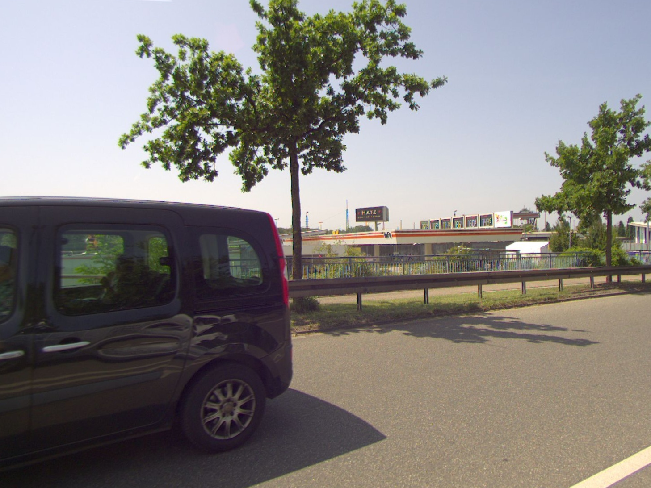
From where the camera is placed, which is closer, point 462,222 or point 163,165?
point 163,165

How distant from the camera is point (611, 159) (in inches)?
591

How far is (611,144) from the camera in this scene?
14.7m

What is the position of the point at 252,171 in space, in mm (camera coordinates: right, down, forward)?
(-1869, -1780, 11285)

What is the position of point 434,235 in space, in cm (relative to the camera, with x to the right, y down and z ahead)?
(670, -54, 2691)

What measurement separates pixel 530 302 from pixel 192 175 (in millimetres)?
8513

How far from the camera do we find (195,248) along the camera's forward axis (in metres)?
3.51

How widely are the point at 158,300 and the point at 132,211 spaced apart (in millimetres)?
773

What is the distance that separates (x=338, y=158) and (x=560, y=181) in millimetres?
11355

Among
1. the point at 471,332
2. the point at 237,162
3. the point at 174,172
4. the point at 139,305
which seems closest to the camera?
the point at 139,305

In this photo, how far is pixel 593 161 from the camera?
15.9m

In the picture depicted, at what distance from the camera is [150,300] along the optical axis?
10.9 feet

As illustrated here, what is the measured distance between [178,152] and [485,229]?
23541 mm

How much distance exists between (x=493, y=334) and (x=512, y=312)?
2.60m

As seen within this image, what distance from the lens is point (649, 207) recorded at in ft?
80.0

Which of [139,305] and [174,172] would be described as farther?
[174,172]

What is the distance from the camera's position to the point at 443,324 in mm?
7880

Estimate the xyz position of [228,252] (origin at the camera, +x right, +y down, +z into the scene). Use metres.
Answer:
(-0.73, 0.06, 3.35)

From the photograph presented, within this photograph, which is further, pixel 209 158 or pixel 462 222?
pixel 462 222

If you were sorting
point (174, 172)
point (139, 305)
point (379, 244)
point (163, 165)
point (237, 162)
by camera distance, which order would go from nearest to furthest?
point (139, 305) → point (379, 244) → point (174, 172) → point (163, 165) → point (237, 162)

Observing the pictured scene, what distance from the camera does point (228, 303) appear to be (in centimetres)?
323

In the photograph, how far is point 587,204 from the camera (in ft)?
49.8

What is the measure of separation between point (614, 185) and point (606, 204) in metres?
1.64
